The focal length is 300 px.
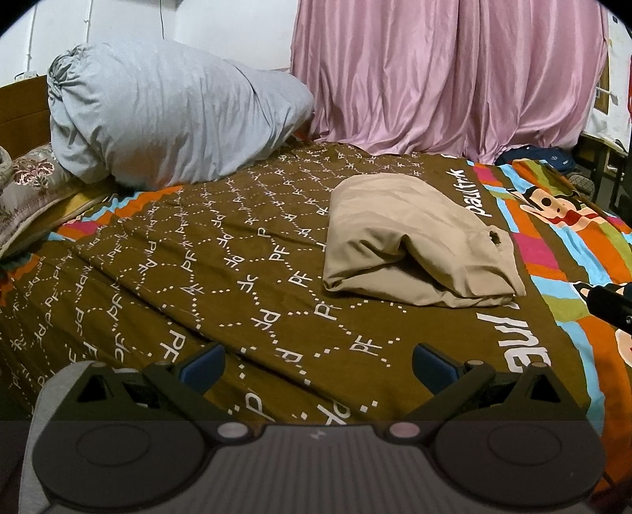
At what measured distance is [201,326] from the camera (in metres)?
0.26

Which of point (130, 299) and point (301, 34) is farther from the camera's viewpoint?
point (301, 34)

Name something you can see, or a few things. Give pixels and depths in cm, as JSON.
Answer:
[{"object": "bed", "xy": [221, 276], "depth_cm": 36.0}]

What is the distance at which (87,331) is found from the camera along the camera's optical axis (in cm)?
24.7

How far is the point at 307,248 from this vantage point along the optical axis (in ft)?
1.41

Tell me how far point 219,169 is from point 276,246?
46.5cm

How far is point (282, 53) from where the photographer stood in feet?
3.94

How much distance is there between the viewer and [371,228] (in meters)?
0.30

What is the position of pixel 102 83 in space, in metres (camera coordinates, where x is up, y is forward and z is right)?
(0.456, 0.441, -0.518)

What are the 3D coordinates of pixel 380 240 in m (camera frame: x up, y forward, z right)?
(0.035, 0.298, 0.065)

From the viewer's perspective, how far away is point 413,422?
6.2 cm

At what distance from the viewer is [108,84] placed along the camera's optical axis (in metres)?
0.45

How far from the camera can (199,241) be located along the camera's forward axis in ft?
1.47

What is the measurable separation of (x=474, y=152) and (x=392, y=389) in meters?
1.41

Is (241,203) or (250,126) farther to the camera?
(250,126)

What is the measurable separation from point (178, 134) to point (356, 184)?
1.629 feet

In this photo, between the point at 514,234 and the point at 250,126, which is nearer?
the point at 514,234

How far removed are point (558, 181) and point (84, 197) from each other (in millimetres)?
1533
